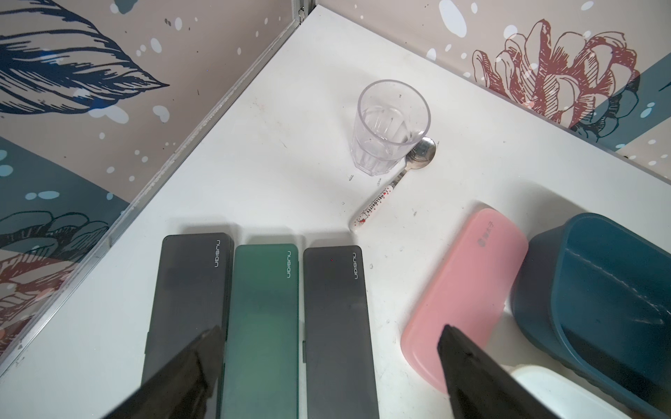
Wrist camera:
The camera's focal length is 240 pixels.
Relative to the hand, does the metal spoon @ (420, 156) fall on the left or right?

right

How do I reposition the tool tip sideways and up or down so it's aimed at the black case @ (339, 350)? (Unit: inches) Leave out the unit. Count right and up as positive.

(+0.3, -5.7)

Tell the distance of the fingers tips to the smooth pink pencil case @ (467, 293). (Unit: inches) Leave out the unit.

9.9

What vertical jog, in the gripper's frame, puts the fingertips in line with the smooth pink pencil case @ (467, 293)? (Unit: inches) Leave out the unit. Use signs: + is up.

-5.0

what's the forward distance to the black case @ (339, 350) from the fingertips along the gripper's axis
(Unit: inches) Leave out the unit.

3.5

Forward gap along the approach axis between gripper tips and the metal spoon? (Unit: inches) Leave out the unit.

10.3

